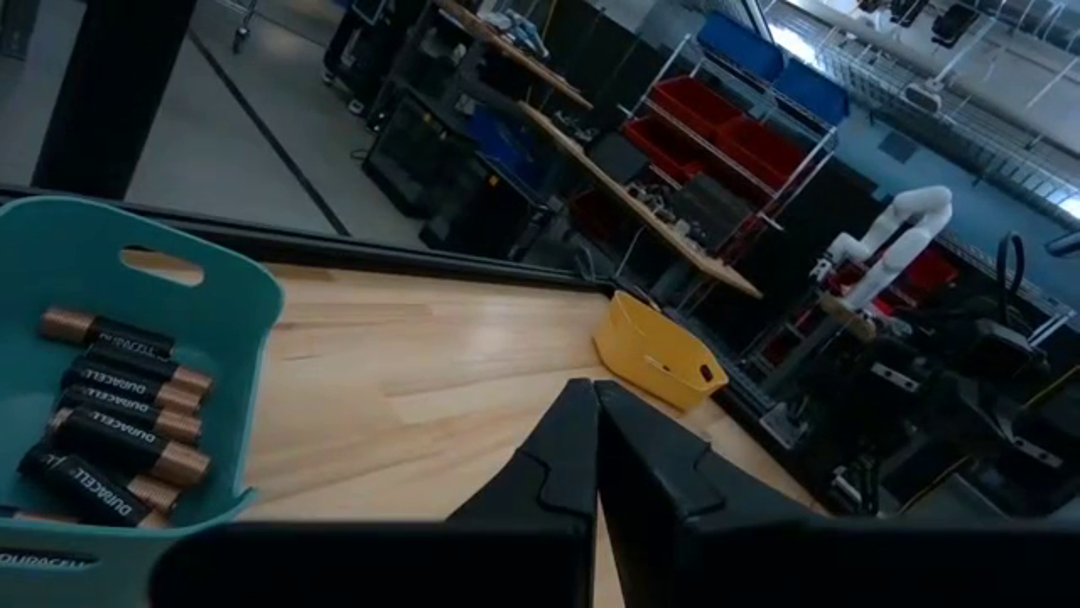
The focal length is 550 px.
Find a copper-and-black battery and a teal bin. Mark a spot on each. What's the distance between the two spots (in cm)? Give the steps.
Copper-and-black battery: at (91, 433), depth: about 19.9 cm
Teal bin: at (73, 564), depth: about 14.7 cm
Difference in the image plane: about 4.5 cm
Depth difference = 19.9 - 14.7 = 5.2 cm
Total distance = sqrt(difference in the image plane^2 + depth difference^2) = sqrt(4.5^2 + 5.2^2) = 6.9 cm
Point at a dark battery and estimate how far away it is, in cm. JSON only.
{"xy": [70, 326], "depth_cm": 23.2}
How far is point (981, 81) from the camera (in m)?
3.426
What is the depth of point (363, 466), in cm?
29.1
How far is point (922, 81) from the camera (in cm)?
371.8
